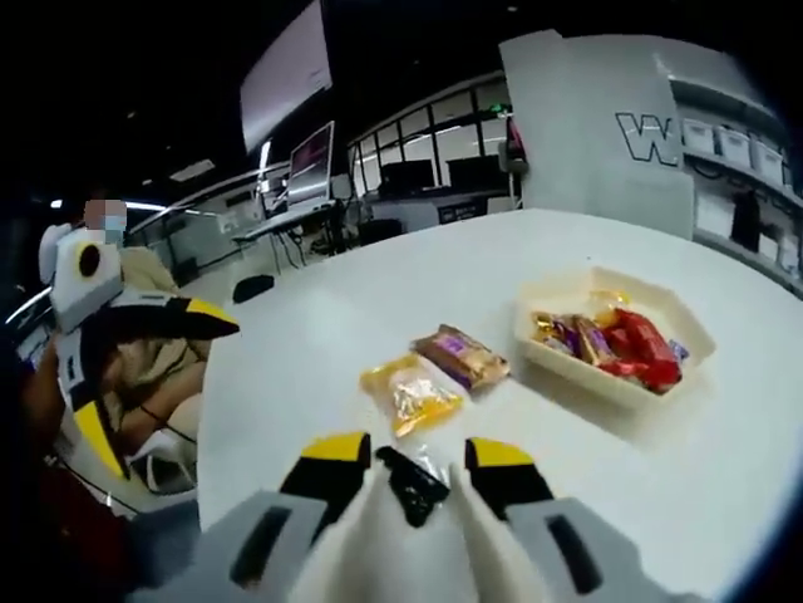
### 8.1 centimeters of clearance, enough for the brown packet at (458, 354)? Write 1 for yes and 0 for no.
1

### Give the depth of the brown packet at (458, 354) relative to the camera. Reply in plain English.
The camera sees the brown packet at (458, 354) at a depth of 19.8 centimeters.

